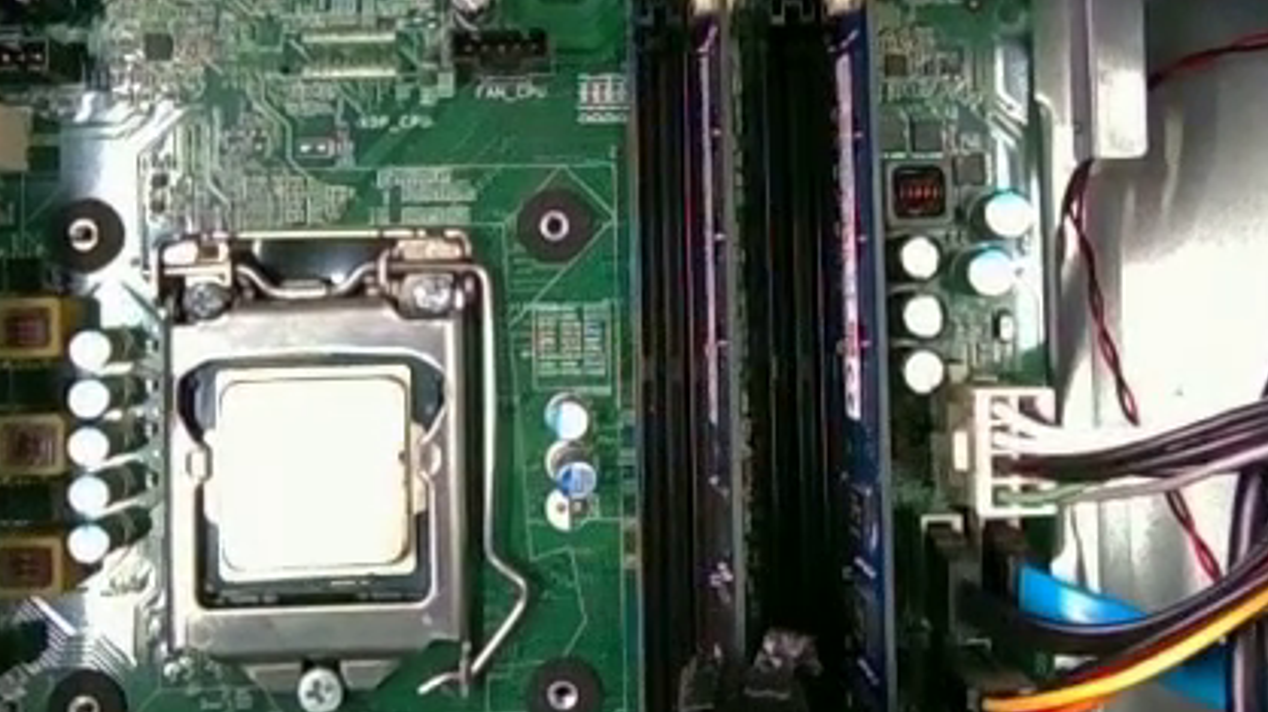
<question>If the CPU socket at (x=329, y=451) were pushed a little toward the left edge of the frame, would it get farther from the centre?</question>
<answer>yes</answer>
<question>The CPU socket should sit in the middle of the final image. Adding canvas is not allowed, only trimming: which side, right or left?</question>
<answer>right</answer>
